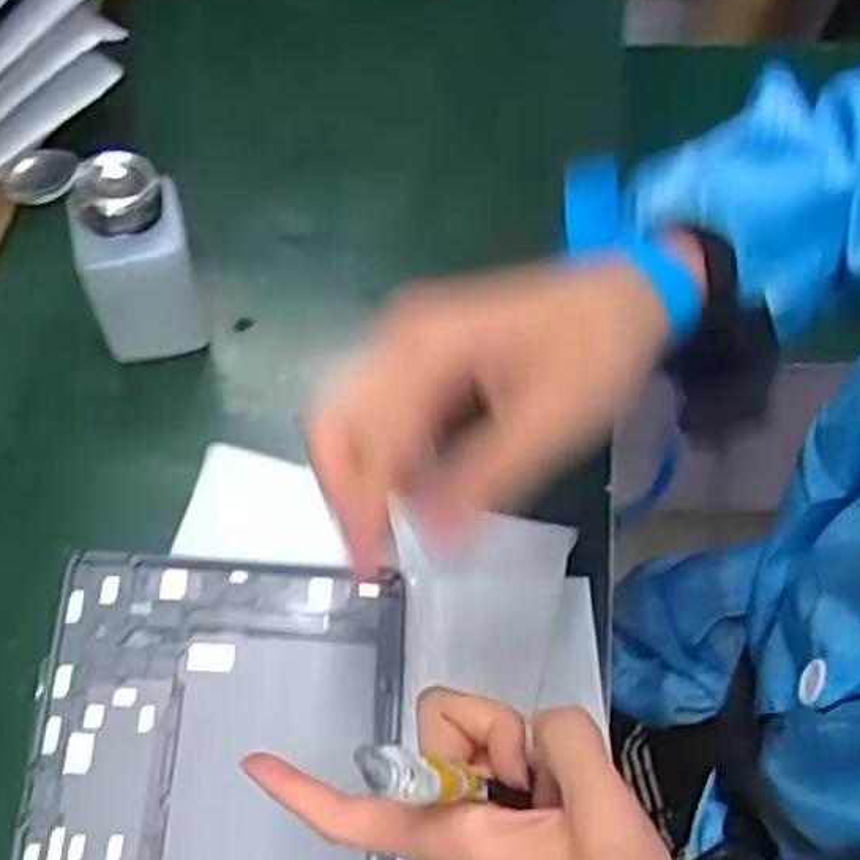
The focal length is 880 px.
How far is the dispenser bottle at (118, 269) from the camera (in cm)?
43.8
